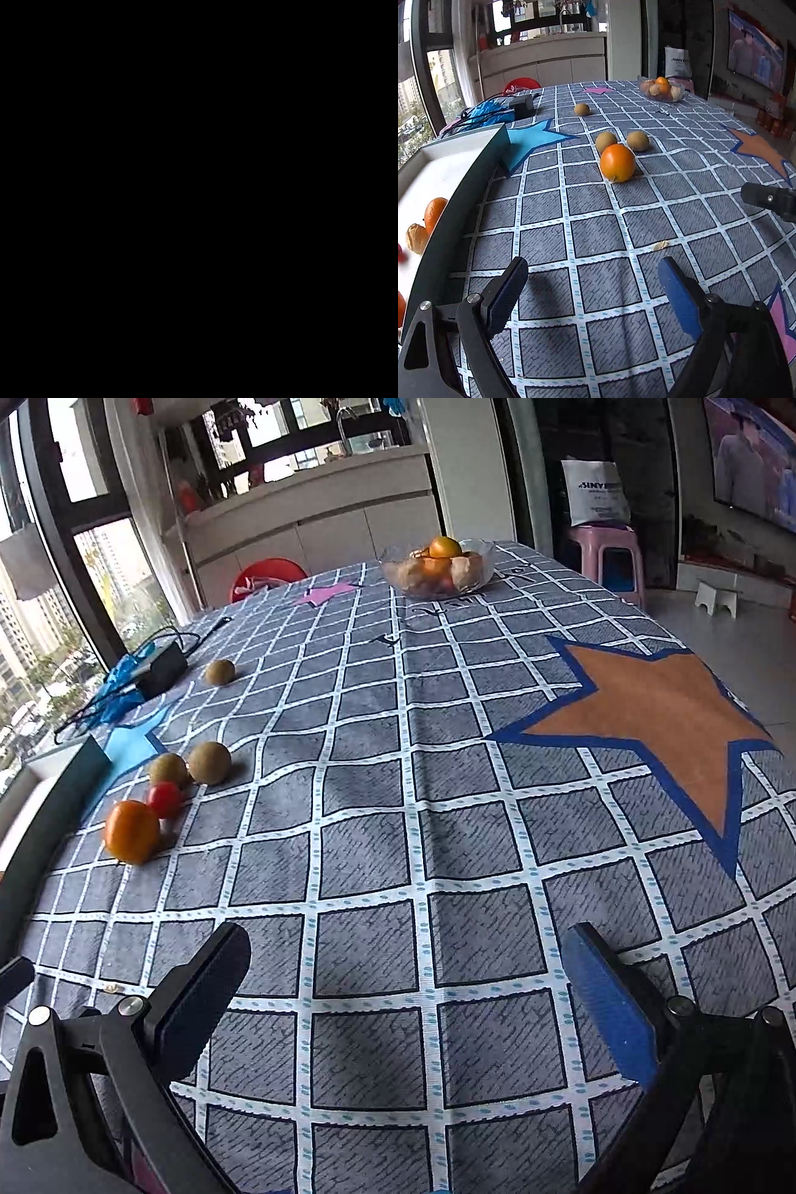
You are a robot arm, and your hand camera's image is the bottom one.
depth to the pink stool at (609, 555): 1183 mm
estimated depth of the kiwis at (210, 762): 199 mm
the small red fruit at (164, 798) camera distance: 194 mm
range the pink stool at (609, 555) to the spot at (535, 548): 345 mm
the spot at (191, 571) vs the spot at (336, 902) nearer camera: the spot at (336, 902)
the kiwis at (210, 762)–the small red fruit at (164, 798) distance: 36 mm
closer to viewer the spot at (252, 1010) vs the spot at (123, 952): the spot at (252, 1010)
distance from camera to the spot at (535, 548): 1223 mm
